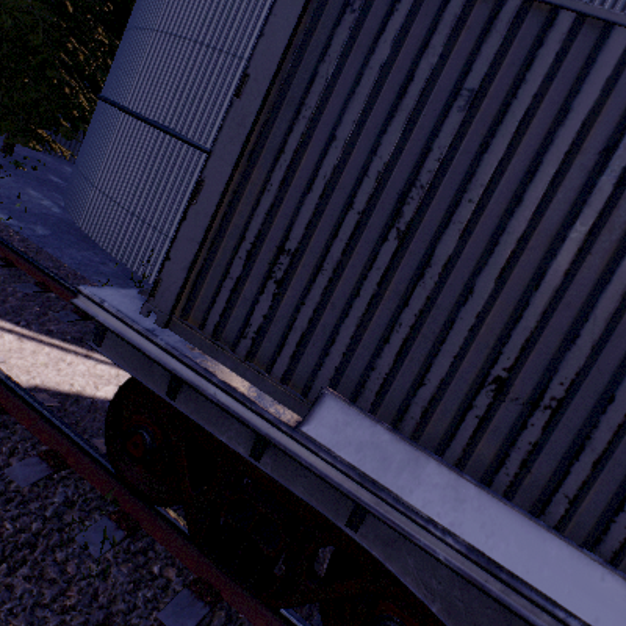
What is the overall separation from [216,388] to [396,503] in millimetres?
1222

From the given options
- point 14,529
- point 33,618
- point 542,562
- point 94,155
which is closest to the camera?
point 542,562

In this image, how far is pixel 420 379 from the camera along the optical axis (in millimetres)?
2742

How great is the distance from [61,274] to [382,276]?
21.7 feet

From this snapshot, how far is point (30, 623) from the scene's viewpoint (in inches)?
114

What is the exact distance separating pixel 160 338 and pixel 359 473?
4.87 feet

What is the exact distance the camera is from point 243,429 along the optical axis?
10.2ft

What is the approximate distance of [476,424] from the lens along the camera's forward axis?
2613 millimetres

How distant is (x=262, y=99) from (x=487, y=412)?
7.38 feet

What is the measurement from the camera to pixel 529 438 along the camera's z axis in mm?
2506

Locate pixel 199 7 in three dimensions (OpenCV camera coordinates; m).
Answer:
(-2.17, -5.94, 9.85)

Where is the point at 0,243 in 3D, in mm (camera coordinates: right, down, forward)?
(-4447, -1001, 7473)

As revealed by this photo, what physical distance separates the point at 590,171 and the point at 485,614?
2.31 metres

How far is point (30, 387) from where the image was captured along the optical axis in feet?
15.6

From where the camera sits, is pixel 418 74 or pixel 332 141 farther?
pixel 332 141

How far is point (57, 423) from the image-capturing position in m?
4.09

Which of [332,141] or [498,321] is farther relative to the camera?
[332,141]

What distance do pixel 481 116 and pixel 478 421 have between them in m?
1.63

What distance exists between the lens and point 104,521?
3.60 metres

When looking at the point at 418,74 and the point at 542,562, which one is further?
the point at 418,74

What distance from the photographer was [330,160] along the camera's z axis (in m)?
2.94

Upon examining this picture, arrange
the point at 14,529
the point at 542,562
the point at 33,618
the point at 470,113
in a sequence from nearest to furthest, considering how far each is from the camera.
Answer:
the point at 542,562, the point at 470,113, the point at 33,618, the point at 14,529

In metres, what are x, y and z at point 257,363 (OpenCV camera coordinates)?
(-0.34, 0.32, 3.18)
